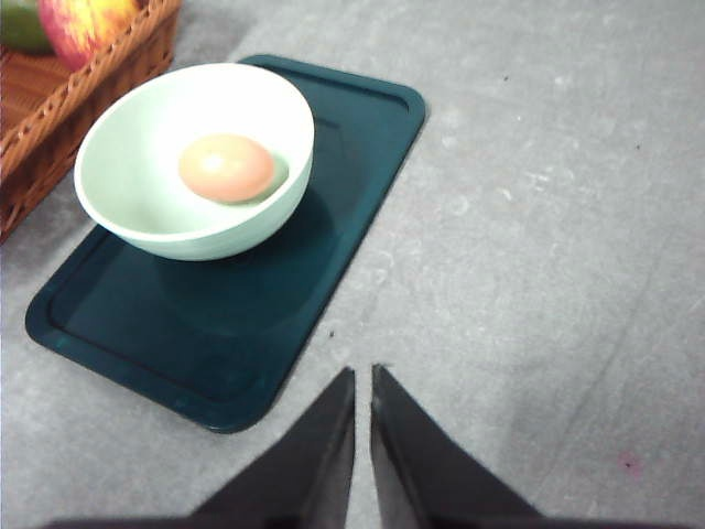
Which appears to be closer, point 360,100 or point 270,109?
point 270,109

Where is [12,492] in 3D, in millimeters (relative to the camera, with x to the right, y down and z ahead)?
(-175, 115, 248)

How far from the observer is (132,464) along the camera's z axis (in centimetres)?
25.2

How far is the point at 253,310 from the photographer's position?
288mm

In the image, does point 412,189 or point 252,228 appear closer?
point 252,228

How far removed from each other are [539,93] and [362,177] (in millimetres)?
150

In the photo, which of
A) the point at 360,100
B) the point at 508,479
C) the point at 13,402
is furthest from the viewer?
the point at 360,100

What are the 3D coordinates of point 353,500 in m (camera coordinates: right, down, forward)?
(-0.004, 0.112, 0.237)

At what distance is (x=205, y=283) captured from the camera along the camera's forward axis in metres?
0.301

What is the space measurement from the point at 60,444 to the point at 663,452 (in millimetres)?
300

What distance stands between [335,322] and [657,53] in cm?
32.3

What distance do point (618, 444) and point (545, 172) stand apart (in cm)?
17.2

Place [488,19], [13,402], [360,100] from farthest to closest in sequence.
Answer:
[488,19] > [360,100] > [13,402]

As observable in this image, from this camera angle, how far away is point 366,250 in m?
0.308

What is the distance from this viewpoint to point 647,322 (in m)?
0.270

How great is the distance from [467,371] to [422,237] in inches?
3.50

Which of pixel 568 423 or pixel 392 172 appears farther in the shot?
pixel 392 172

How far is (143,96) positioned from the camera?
300mm

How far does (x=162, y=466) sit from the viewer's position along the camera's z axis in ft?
0.820

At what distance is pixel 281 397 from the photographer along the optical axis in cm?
26.4

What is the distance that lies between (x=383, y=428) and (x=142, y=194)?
10.18 inches

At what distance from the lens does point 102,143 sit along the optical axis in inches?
11.21

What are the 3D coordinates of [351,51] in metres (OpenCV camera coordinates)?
(-0.008, -0.175, 0.412)
